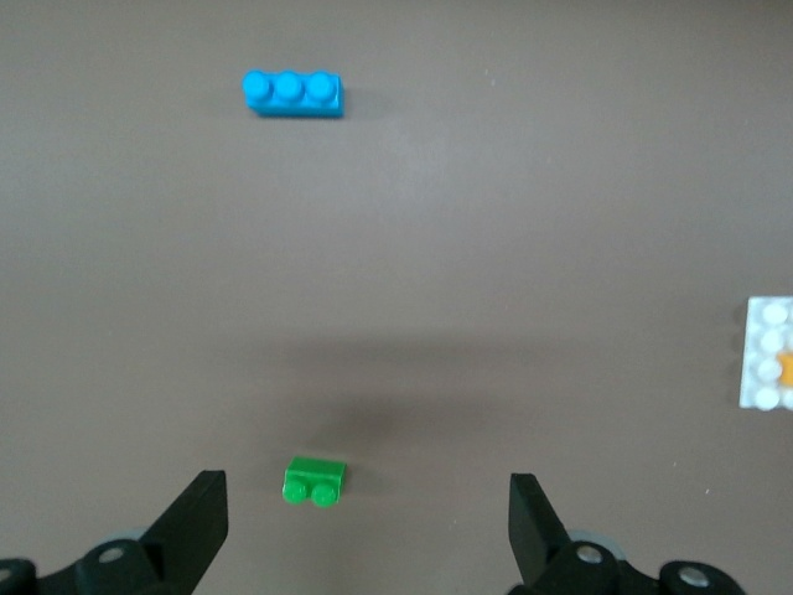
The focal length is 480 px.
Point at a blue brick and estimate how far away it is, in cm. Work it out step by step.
Pixel: (274, 93)
Opposite edges: (244, 94), (342, 94)
Apparent span = 342 − 244 = 98 px
Real span ≈ 9.4 cm
Distance = focal length × real span / apparent span = 480 × 9.4 / 98 = 46.0 cm
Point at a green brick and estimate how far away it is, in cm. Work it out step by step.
Pixel: (310, 477)
Opposite edges: (285, 479), (342, 486)
Apparent span = √((342 − 285)² + (486 − 479)²) = 57 px
Real span ≈ 6.2 cm
Distance = focal length × real span / apparent span = 480 × 6.2 / 57 = 52.2 cm
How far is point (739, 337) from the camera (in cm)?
54.1
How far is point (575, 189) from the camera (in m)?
0.520
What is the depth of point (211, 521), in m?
0.138
